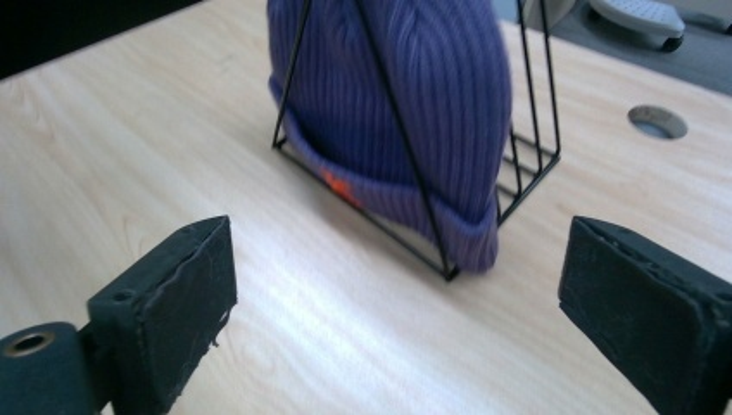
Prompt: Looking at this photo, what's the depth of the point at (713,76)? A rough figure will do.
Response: 1362 mm

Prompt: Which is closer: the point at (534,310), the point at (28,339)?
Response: the point at (28,339)

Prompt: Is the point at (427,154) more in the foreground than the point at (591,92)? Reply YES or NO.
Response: YES

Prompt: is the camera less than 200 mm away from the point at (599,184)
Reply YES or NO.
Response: NO

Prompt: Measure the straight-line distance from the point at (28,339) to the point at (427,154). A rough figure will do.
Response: 175 mm

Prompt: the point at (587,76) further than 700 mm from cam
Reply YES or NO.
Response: NO

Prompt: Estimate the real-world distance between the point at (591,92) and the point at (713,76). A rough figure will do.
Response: 1480 mm

